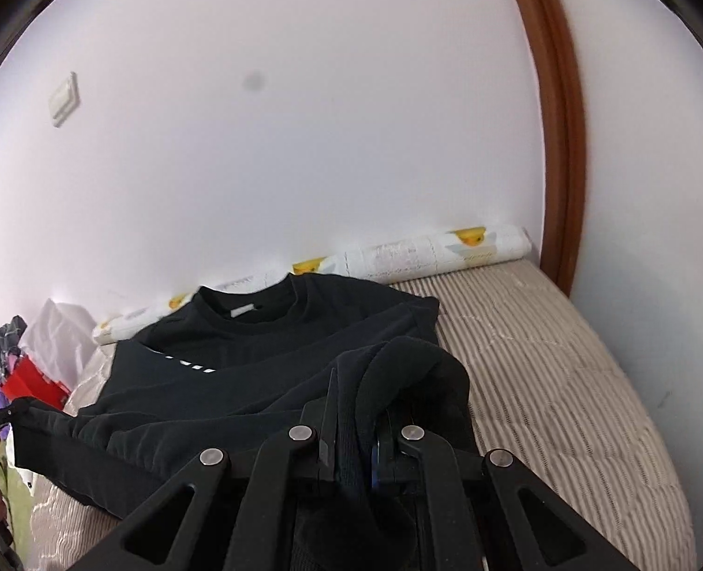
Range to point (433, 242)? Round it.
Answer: Looks like 40 cm.
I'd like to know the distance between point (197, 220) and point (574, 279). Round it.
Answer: Roughly 63 cm.
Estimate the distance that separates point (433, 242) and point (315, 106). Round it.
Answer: That's roughly 25 cm.
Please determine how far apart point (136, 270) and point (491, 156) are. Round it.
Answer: Roughly 63 cm.
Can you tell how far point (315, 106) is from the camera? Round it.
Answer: I'd say 33 cm.
